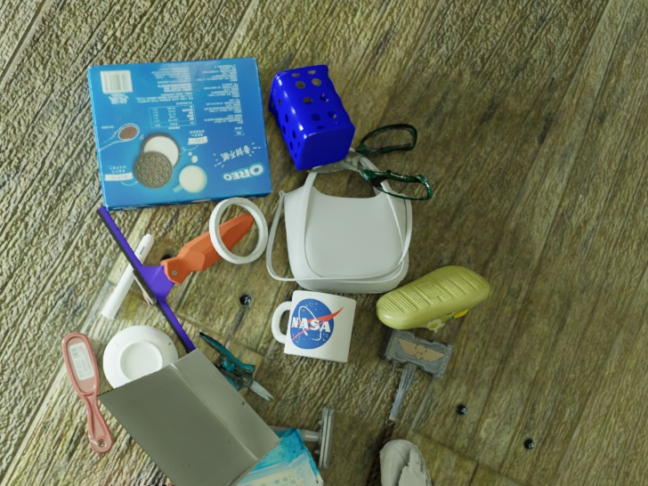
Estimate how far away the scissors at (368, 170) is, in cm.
120.9
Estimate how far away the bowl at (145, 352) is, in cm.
113.9
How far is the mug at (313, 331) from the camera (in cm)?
117.7
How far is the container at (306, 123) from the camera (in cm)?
115.6
